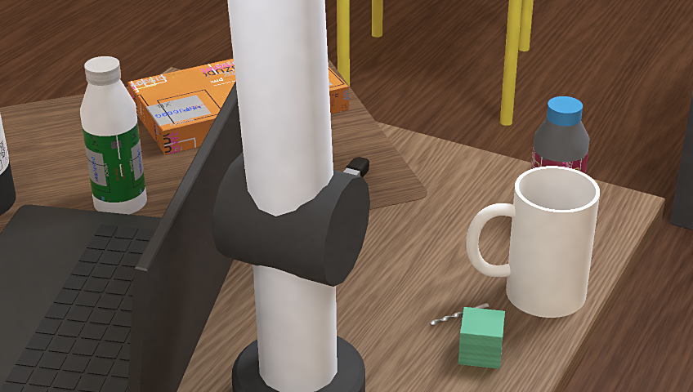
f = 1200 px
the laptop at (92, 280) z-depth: 993 mm.
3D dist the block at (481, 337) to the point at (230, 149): 237 mm.
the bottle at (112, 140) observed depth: 1050 mm.
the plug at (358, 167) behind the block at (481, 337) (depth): 231 mm.
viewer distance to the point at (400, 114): 2760 mm.
